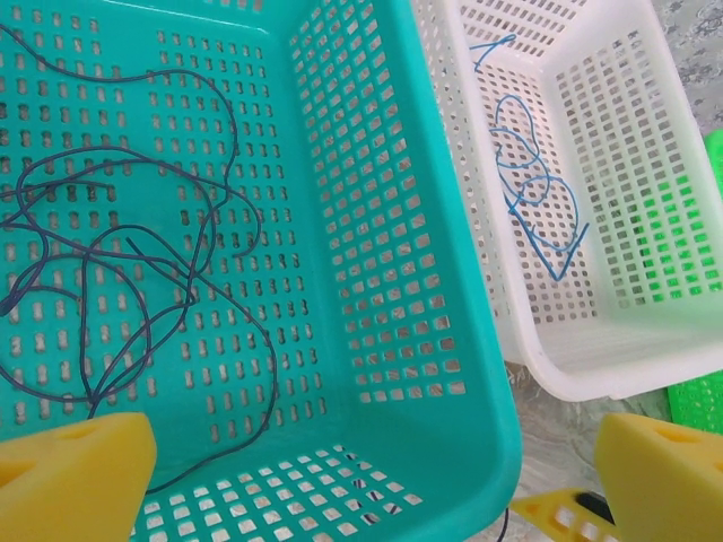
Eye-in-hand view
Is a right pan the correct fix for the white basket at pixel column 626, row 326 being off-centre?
Yes
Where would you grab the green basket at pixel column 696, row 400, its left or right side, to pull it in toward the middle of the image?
Left
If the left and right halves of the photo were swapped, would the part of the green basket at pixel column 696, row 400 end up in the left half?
Yes
